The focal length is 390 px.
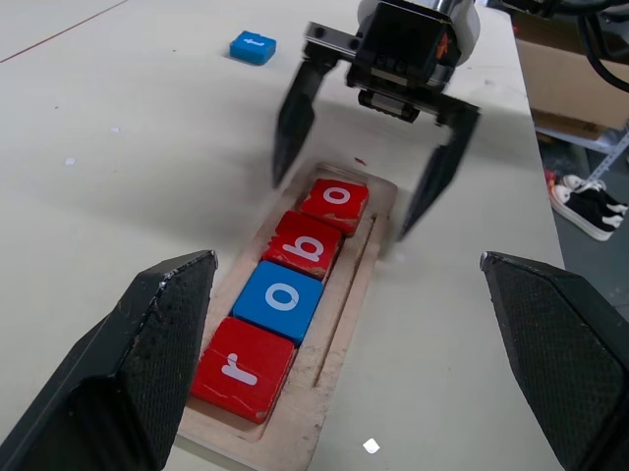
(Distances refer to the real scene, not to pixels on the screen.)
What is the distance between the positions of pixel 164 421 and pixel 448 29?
188 mm

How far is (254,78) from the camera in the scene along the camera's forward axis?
0.990 feet

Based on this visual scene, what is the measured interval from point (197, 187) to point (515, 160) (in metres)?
0.23

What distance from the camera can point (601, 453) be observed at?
0.06m

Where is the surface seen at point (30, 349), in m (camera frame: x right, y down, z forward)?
(-0.103, 0.041, 0.139)

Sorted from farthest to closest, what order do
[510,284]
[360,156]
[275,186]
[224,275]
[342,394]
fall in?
[360,156] > [275,186] > [224,275] > [342,394] > [510,284]

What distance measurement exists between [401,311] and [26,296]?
158mm

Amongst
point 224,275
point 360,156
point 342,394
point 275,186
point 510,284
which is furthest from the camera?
point 360,156

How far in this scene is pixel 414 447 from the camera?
0.14 meters

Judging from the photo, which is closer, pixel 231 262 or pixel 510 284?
pixel 510 284

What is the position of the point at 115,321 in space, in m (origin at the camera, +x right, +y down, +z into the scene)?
(-0.034, 0.014, 0.065)

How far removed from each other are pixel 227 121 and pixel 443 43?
0.14 meters

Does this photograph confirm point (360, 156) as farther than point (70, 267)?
Yes

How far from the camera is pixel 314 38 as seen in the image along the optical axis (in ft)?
0.63

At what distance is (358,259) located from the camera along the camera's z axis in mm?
194

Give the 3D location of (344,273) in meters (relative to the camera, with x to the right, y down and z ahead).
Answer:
(0.014, 0.017, 0.185)

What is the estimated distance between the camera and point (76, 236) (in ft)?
0.57

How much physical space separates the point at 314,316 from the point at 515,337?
0.09 meters

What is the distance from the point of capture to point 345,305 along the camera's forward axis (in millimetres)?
173

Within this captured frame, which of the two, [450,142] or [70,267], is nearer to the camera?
[70,267]

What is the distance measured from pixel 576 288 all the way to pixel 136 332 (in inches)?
3.13

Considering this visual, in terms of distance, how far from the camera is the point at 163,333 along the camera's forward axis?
71 millimetres

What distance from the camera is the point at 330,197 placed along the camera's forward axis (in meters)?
0.20
